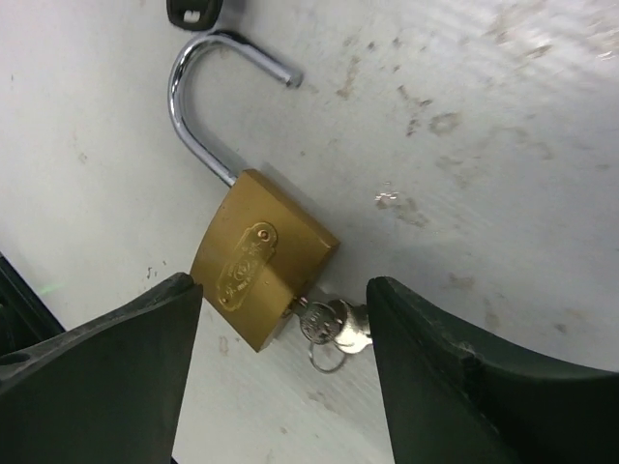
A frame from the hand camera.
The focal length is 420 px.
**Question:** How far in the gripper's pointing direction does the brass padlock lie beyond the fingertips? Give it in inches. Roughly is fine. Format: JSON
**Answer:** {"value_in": 1}

